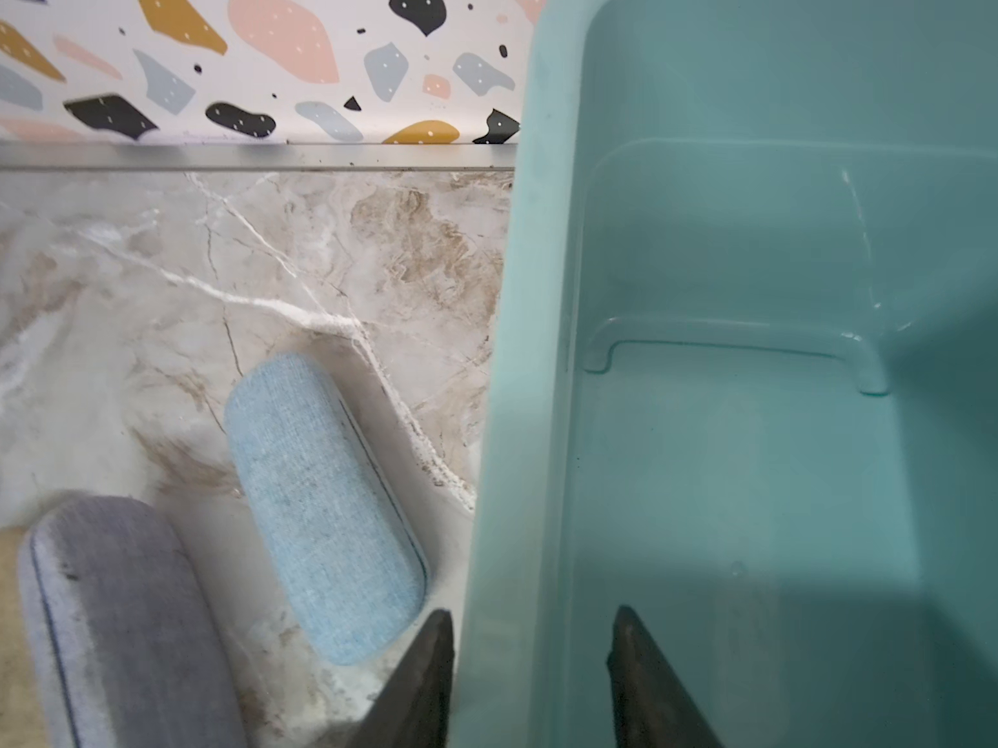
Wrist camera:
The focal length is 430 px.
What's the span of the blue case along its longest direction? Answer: Approx. 154 mm.
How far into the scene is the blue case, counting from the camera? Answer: Approx. 213 mm.
